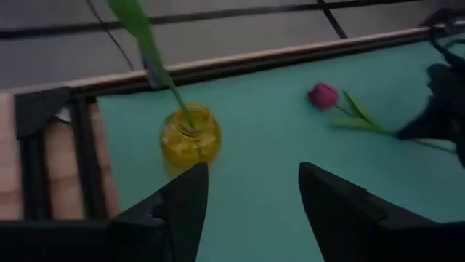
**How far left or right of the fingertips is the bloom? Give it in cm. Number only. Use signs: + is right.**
+13.4

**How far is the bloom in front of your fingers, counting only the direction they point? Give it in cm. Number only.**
28.3

